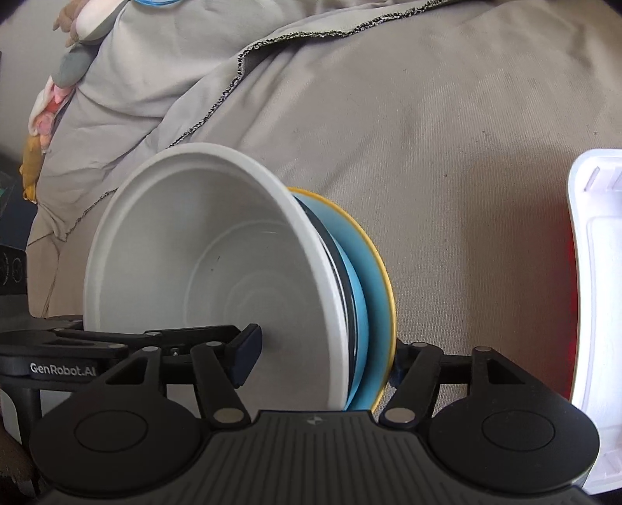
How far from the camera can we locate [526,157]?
0.142 m

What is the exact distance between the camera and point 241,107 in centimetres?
35.0

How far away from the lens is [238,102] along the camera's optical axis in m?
0.363

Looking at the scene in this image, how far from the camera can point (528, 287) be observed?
0.417ft

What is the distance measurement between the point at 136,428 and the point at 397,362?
0.082 meters

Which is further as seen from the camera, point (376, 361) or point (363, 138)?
point (363, 138)

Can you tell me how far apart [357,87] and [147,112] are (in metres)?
0.514

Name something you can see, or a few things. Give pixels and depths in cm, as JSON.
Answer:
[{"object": "white bowl", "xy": [202, 267], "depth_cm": 15.1}]

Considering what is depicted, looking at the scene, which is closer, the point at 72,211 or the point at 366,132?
the point at 366,132

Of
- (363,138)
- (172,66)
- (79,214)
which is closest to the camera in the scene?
(363,138)

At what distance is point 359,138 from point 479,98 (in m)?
0.106

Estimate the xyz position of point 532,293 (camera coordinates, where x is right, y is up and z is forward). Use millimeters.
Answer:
(119, -17, 125)

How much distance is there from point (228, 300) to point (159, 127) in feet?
1.697

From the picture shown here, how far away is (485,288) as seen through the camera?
0.141 m

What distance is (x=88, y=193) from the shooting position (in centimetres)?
86.4

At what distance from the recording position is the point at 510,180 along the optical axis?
0.479 ft

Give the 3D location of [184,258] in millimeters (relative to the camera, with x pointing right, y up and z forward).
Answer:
(-70, 2, 146)

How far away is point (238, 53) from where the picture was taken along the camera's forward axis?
39.1cm
